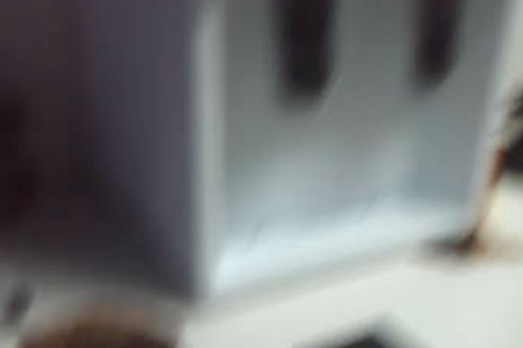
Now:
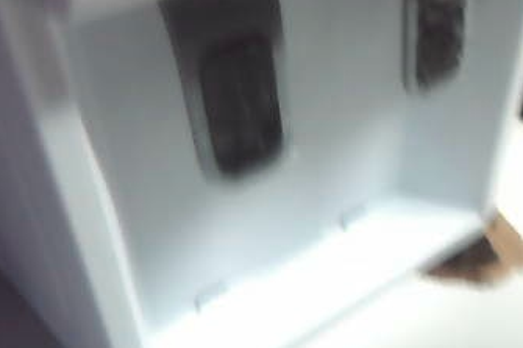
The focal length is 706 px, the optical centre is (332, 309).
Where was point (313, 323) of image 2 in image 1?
[333, 253]
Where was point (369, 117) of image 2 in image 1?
[391, 123]
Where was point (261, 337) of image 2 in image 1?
[295, 254]
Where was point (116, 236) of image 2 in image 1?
[217, 123]
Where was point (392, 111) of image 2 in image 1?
[408, 125]
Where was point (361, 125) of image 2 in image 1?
[385, 127]
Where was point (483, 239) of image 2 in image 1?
[470, 235]
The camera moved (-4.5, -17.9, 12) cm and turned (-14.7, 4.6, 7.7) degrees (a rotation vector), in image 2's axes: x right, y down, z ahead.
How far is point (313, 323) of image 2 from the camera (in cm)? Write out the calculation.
Same point in image 1: (333, 253)
Lens distortion: small
Without the rotation = (333, 253) rotated by (14.7, -4.6, -7.7) degrees = (254, 67)
Shift in y = 67 - 323 = -256 px
Pixels from centre = 67 - 309 = -242 px
Depth = (focal length * move down - pixels from centre * move ahead) / shift = (706 * (-17.9) - (-242) * 12) / (-256) = (-12637.4 - (-2904)) / (-256) = -9733.4 / (-256) = 38.0 cm
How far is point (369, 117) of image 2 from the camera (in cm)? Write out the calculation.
Same point in image 1: (391, 123)
Lens distortion: small
Without the rotation = (391, 123) rotated by (14.7, -4.6, -7.7) degrees = (296, -92)
Shift in y = -92 - 117 = -209 px
Pixels from centre = -92 - 309 = -401 px
Depth = (focal length * move down - pixels from centre * move ahead) / shift = (706 * (-17.9) - (-401) * 12) / (-209) = (-12637.4 - (-4812)) / (-209) = -7825.4 / (-209) = 37.4 cm
